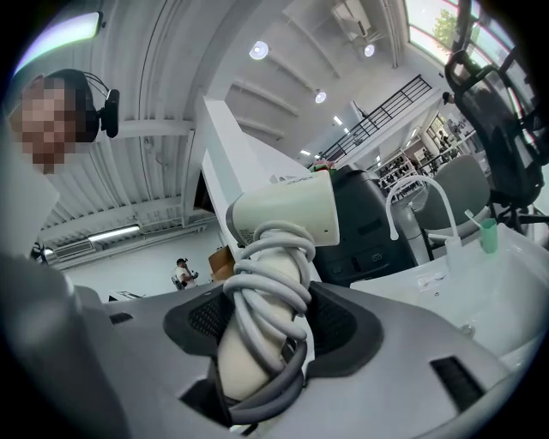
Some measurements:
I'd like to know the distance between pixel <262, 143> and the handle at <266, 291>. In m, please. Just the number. 3.41
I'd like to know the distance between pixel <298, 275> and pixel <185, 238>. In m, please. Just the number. 4.40
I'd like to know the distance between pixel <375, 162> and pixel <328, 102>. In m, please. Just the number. 3.25
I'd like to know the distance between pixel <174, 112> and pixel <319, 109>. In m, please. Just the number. 5.67
